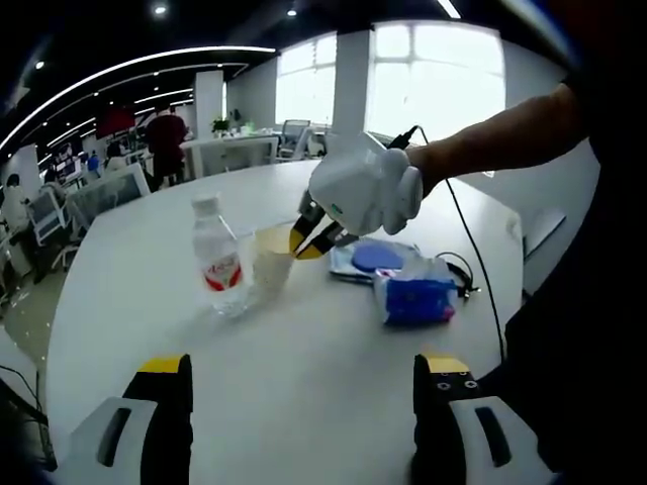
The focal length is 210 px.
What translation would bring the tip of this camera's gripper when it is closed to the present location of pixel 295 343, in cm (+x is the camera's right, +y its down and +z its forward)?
(-2.4, 6.8, 15.4)

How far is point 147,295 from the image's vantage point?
0.325 meters

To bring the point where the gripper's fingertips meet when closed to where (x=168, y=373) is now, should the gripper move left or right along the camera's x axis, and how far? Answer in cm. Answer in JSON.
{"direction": "left", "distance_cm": 6.4}

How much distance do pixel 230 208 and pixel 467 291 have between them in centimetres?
64.1

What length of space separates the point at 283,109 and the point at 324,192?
16.549 feet

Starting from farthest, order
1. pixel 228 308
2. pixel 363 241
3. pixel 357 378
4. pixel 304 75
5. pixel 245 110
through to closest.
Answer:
1. pixel 245 110
2. pixel 304 75
3. pixel 363 241
4. pixel 228 308
5. pixel 357 378

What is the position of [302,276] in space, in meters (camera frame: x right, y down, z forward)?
(-0.021, 0.035, 0.381)

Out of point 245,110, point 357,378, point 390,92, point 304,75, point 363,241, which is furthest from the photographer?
point 245,110

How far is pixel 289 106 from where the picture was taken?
3.781 metres

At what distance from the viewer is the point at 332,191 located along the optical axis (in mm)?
160

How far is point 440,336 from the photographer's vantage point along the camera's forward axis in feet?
0.901

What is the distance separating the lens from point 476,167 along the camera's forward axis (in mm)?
172

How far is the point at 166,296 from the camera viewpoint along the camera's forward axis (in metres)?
0.328

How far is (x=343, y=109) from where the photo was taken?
280.7 cm

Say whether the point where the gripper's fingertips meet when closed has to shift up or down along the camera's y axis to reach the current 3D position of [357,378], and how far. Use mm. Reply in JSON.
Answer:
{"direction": "down", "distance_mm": 103}

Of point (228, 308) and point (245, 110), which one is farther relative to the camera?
point (245, 110)

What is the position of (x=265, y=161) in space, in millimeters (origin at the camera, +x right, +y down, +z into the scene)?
(-287, -556, 1143)

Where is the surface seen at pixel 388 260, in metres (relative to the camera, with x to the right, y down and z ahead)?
(0.146, 0.007, 0.406)

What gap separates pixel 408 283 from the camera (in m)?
0.298

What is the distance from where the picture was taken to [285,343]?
0.278 meters

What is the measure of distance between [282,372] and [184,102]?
244.37 inches

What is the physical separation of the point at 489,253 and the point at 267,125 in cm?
532.2

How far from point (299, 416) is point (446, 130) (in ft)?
9.104

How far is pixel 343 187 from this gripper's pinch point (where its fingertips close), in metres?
0.109

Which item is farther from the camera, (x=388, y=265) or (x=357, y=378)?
(x=388, y=265)

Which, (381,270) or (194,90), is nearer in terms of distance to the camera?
(381,270)

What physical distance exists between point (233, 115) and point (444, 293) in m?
6.816
